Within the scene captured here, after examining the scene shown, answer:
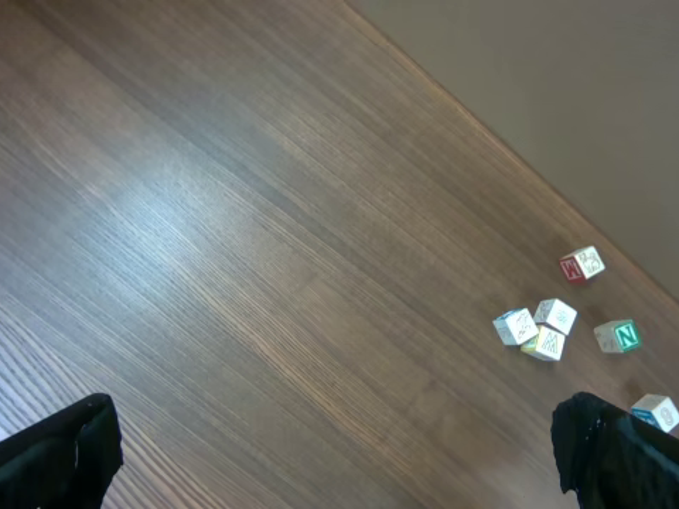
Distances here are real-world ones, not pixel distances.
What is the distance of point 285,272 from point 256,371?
103mm

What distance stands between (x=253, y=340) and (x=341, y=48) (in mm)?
360

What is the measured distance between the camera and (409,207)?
20.71 inches

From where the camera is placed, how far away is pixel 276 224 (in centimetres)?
49.2

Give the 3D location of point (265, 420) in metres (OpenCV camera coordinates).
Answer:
(-0.072, 0.161, 0.445)

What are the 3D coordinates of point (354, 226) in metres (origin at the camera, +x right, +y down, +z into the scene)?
(0.017, -0.030, 0.508)

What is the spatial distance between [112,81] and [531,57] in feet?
1.46

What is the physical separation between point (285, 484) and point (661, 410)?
41.5cm

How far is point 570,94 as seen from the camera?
47.9 centimetres

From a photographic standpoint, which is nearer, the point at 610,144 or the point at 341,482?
the point at 341,482

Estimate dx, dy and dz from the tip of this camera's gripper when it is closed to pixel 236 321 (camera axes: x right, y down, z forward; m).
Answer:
(-0.103, 0.033, 0.365)

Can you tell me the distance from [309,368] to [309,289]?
0.265 ft

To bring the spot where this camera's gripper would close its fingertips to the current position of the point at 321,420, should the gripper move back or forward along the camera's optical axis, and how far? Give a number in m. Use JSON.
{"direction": "forward", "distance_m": 0.360}

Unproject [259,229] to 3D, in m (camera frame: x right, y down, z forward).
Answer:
(-0.084, -0.026, 0.486)

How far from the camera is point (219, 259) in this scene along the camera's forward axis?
0.47 metres

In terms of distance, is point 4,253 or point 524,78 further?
point 524,78

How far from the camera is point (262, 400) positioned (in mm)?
449

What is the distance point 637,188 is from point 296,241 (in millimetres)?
384

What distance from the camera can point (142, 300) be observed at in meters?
0.45

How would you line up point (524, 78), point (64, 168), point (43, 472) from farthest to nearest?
point (524, 78) > point (64, 168) > point (43, 472)

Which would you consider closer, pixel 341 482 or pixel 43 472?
pixel 43 472

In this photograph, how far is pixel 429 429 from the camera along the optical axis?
473 millimetres

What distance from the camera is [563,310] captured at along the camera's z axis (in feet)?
1.64

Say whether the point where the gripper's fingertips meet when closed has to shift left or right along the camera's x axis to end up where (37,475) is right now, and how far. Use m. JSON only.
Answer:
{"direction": "left", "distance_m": 0.047}

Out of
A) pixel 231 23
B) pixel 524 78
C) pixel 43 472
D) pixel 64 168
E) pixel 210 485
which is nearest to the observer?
pixel 43 472

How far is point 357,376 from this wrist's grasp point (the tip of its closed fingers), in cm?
38.7

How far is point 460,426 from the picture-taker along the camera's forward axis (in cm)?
48.0
